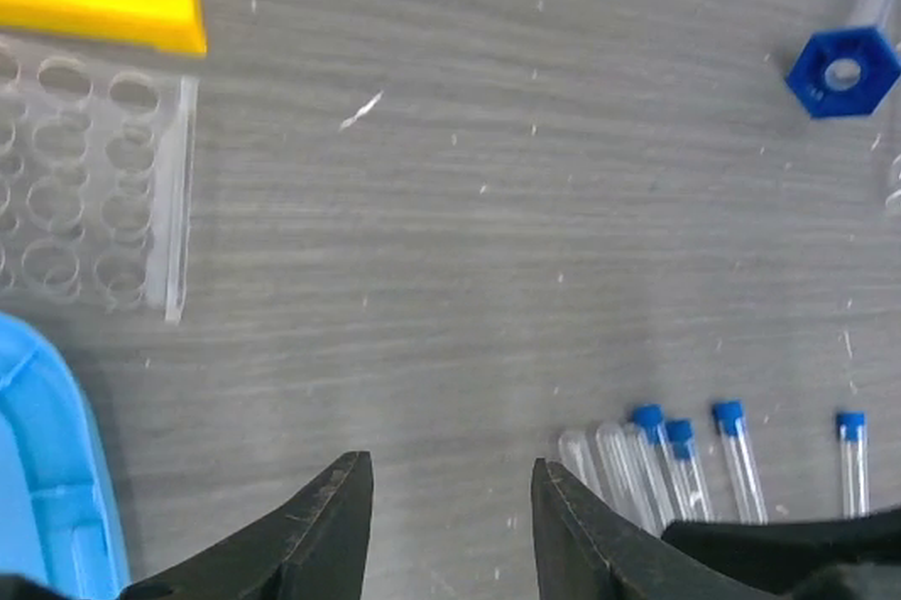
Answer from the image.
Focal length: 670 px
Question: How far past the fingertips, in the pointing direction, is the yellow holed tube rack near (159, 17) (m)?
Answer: Roughly 0.164 m ahead of the tips.

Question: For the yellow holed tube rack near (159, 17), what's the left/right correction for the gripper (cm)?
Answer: Something like 10.3 cm left.

